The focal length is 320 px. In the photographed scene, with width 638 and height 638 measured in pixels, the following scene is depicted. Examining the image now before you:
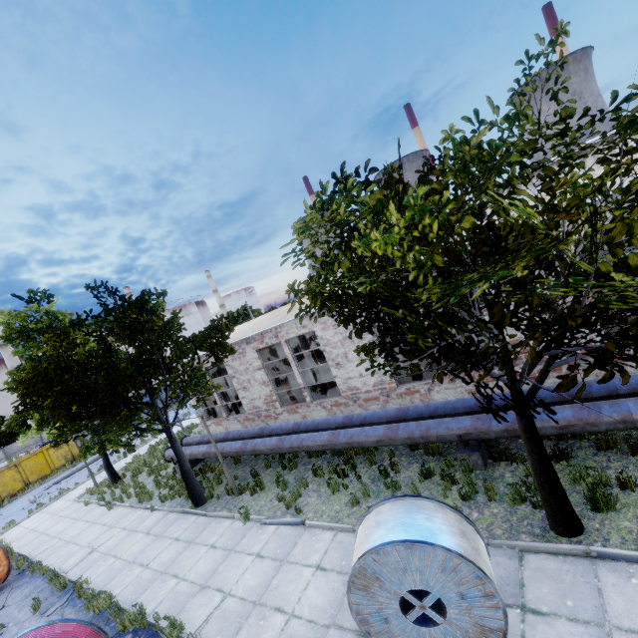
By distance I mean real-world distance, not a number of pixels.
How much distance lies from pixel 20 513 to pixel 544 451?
2958 cm

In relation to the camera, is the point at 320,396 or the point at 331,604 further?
the point at 320,396

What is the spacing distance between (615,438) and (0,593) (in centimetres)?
2004

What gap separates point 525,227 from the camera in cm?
323

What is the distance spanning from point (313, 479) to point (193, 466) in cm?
846

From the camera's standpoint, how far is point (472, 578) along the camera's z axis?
4074 mm

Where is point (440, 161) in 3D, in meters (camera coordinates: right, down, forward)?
(2.49, -3.23, 6.57)

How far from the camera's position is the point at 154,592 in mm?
8406

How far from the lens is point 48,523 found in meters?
16.7

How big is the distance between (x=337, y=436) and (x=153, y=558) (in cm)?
682

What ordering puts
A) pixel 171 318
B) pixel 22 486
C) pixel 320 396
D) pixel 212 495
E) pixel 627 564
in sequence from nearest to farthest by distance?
1. pixel 627 564
2. pixel 171 318
3. pixel 212 495
4. pixel 320 396
5. pixel 22 486

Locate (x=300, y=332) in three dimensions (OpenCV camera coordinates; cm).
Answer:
(-80, 58, 1378)

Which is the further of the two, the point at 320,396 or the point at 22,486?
the point at 22,486

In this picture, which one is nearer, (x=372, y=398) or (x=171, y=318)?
(x=171, y=318)

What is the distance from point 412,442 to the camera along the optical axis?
8.61 metres

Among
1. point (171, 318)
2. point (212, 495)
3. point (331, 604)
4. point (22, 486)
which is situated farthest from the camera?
point (22, 486)

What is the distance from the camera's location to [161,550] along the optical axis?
33.1 feet

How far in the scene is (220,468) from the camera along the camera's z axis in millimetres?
13789

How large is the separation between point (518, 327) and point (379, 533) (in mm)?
3613

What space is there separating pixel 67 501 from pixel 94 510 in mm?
5187

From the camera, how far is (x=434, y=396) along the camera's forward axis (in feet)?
37.8

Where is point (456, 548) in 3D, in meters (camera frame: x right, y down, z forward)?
(1.80, 3.02, 4.20)

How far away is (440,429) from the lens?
320 inches
